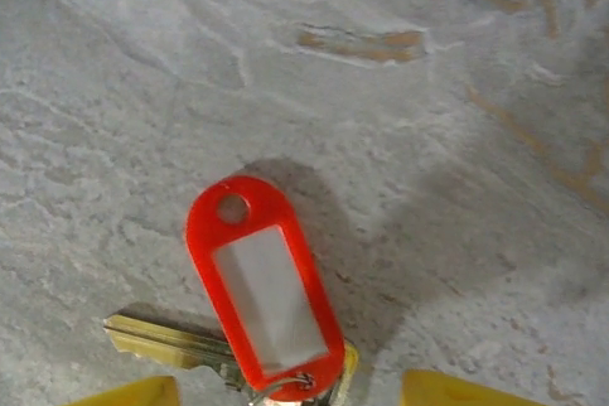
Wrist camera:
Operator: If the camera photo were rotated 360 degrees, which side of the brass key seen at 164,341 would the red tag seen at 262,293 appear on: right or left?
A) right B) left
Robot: A)
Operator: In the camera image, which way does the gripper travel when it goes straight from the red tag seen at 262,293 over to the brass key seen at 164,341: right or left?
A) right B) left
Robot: B)
